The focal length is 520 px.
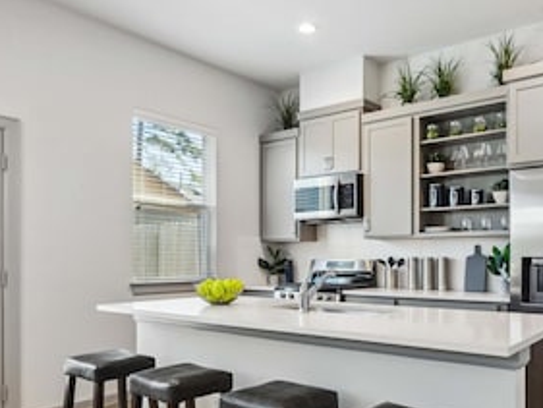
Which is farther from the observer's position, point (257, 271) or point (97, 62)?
point (257, 271)

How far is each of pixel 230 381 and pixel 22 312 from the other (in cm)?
200

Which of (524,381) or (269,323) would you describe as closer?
(524,381)

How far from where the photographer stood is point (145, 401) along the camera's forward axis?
3.25 metres

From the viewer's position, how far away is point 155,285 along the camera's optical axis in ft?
15.1

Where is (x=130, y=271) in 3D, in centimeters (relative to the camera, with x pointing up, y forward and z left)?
(-58, 441, 114)

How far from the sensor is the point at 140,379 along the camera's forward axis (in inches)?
94.4

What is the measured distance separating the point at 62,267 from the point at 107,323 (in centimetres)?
56

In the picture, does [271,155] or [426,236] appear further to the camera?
[271,155]

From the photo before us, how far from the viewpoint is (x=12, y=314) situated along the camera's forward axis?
371 cm

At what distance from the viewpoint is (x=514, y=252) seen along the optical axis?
340cm

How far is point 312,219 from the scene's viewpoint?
506 cm

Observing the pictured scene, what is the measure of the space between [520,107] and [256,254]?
9.77ft

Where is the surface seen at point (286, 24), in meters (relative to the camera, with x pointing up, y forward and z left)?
(1.38, 4.33, -0.15)

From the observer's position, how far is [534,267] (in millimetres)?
3306

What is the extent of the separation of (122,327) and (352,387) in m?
2.67

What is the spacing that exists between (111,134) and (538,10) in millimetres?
3385

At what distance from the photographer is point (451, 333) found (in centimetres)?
177

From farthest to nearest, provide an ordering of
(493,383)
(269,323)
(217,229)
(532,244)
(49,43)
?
(217,229) → (49,43) → (532,244) → (269,323) → (493,383)

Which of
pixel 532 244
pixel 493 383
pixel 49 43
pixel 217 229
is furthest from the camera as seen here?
pixel 217 229

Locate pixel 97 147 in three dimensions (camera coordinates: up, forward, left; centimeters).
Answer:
(40, 431, 132)

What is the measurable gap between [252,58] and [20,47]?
1.90 metres

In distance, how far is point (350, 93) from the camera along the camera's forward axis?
16.2 feet
